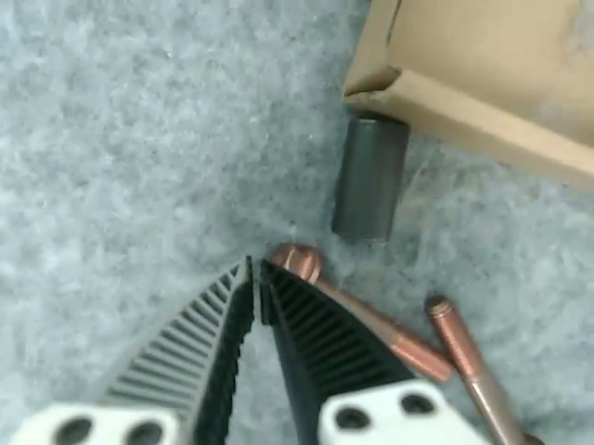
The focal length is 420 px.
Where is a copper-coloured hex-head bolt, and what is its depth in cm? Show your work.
Position in the image: (302, 260)
Edges: (281, 245), (450, 374)
Apparent size = √((450 - 281)² + (374 - 245)²) = 213 px
Actual size ≈ 6.8 cm
Depth = focal length × actual size / apparent size = 420 × 6.8 / 213 = 13.4 cm
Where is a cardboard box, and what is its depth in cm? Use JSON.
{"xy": [487, 76], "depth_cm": 12.1}
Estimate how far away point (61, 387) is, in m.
0.129
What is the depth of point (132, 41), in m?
0.115
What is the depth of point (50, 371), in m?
0.128
